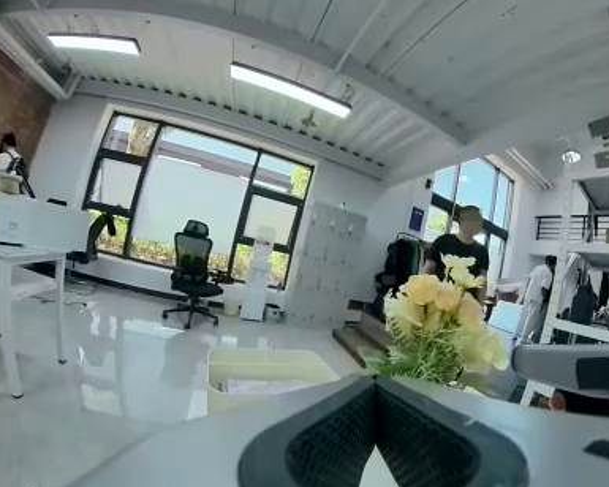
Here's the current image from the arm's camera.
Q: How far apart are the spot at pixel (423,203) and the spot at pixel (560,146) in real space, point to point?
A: 4.23 m
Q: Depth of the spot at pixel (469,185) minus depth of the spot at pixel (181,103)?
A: 1.44 m
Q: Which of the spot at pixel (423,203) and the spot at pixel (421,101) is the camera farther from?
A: the spot at pixel (423,203)
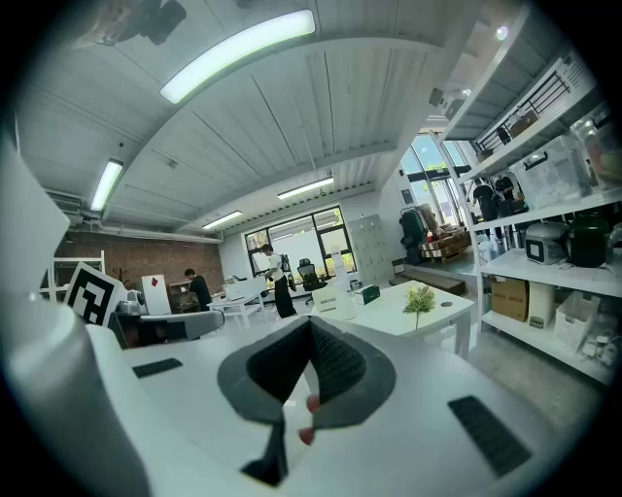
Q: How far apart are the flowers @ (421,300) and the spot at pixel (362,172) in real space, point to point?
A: 3.56 m
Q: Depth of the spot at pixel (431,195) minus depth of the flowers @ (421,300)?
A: 3.34 m
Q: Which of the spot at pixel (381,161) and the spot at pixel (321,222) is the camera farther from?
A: the spot at pixel (321,222)
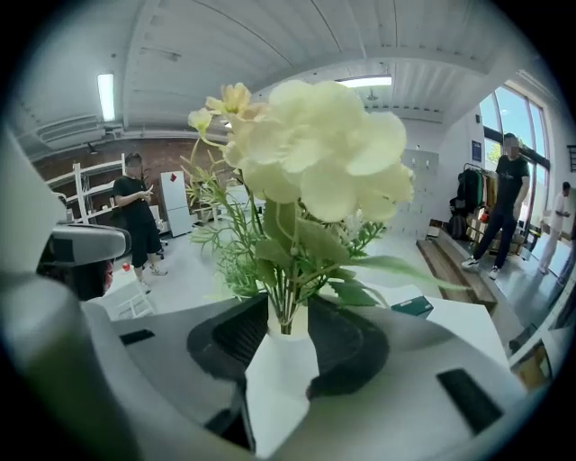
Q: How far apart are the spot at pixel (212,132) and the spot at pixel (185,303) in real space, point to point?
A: 4.28 m
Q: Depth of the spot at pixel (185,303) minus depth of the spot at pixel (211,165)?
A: -2.38 m
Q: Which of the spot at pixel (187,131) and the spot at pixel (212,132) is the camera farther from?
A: the spot at pixel (212,132)
